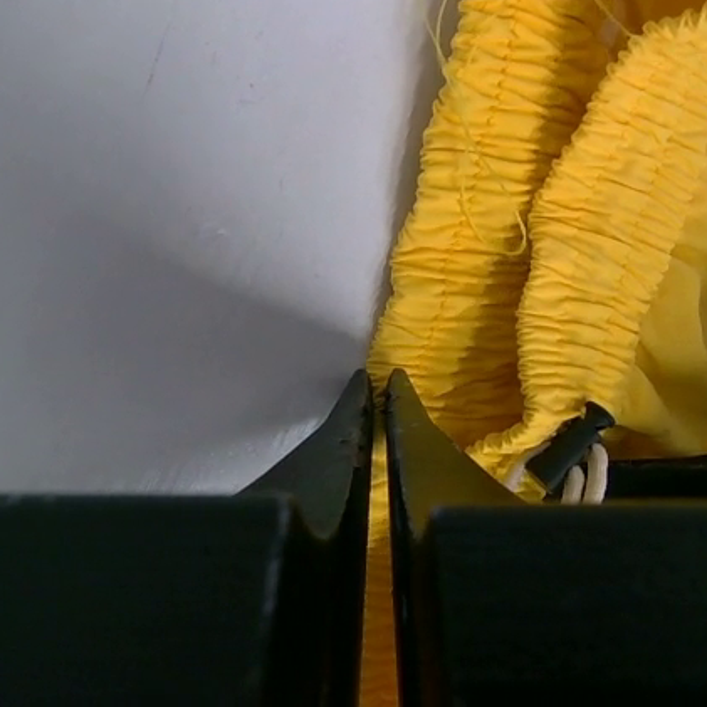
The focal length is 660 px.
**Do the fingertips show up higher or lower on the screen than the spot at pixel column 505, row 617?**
The fingertips are higher in the picture.

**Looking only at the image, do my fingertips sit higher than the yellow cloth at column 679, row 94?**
No.

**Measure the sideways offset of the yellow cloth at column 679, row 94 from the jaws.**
Estimate: 69 mm right.

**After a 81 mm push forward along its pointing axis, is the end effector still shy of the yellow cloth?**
No.

